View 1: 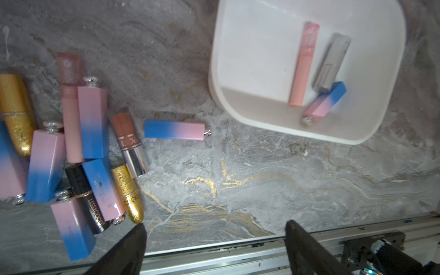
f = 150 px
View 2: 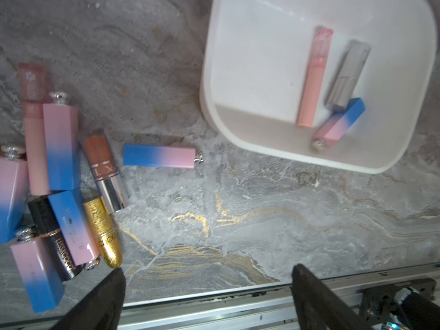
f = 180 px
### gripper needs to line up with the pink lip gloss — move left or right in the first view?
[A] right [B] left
[A] right

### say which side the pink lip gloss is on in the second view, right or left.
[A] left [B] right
[B] right

